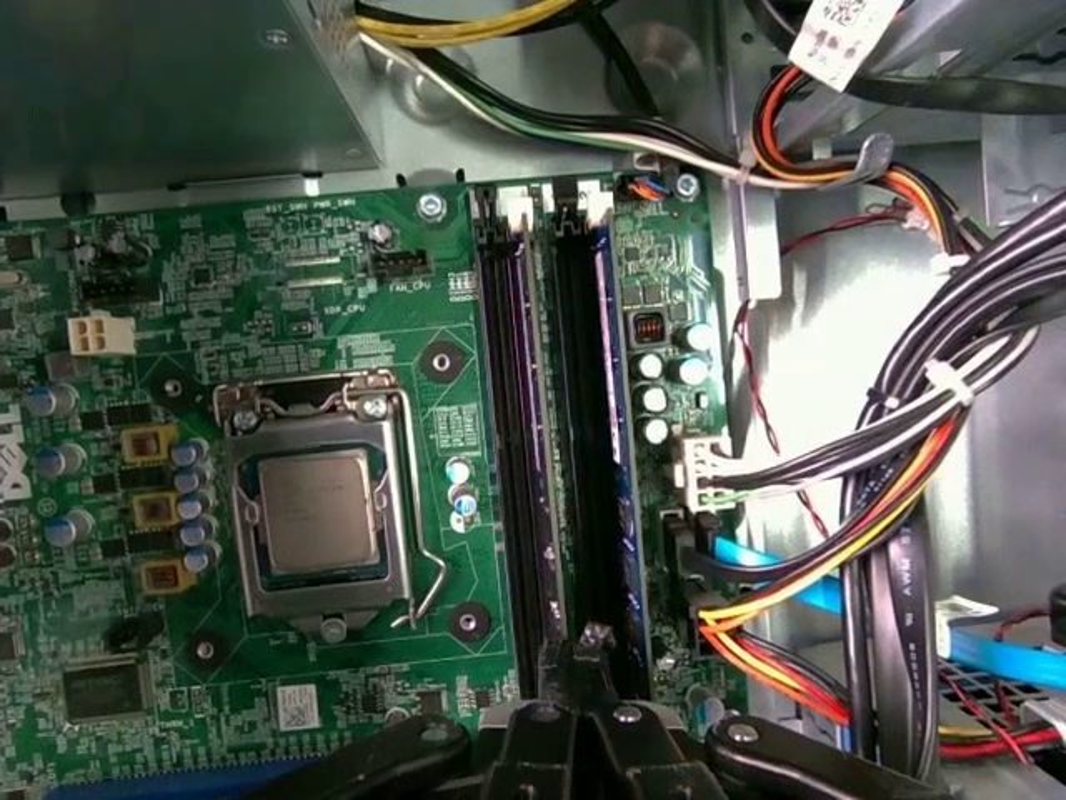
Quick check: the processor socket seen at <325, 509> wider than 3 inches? No.
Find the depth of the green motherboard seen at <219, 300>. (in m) Roughly 0.183 meters.
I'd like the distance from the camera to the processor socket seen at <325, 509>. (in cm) The camera is 18.1 centimeters from the processor socket seen at <325, 509>.
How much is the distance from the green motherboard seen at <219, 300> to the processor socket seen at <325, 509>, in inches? Roughly 2.6 inches in a straight line.
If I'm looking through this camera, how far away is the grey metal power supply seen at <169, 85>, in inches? 5.1 inches, roughly.
